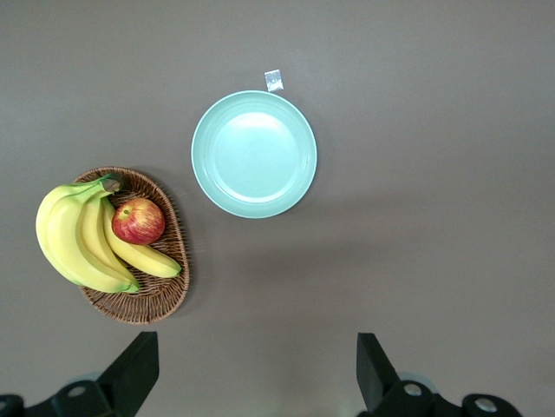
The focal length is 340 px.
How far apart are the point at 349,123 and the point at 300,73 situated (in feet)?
0.355

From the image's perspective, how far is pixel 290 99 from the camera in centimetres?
52.8

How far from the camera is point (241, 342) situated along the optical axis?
625 millimetres

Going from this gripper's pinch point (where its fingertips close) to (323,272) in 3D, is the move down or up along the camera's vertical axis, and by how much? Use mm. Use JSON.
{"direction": "down", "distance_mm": 42}

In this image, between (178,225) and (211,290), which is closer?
(178,225)

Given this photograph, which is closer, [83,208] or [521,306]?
[83,208]

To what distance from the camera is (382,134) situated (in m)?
0.530

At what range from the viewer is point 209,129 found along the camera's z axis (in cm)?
53.2

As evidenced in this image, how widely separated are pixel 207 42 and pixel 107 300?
1.551 feet

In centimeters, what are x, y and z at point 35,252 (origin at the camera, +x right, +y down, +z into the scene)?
(-45.0, 7.3, 61.1)

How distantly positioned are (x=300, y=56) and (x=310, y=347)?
49.9 centimetres

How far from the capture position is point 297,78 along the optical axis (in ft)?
1.707

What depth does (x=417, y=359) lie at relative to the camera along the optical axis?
61.0 cm

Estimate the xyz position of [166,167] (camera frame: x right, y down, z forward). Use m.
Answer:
(-0.191, -0.075, 0.562)

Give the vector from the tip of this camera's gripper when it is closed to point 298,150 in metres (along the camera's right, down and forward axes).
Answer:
(0.040, -0.160, 0.373)

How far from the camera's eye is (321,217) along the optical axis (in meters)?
0.565

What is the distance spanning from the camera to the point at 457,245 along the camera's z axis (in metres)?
0.562

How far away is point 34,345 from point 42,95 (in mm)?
473

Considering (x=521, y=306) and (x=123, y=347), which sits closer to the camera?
(x=521, y=306)

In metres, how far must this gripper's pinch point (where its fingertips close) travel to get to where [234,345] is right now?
0.505

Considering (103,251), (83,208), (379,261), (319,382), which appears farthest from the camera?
(319,382)

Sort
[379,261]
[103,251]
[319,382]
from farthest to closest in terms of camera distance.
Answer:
[319,382] → [379,261] → [103,251]

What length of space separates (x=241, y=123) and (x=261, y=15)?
163 millimetres

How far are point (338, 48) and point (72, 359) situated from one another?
0.748 meters

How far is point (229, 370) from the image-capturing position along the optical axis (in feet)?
2.099

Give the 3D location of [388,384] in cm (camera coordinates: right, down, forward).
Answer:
(3.7, 5.8, 11.3)

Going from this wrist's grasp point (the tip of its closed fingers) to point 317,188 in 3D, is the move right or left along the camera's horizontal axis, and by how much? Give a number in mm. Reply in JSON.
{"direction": "right", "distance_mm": 72}
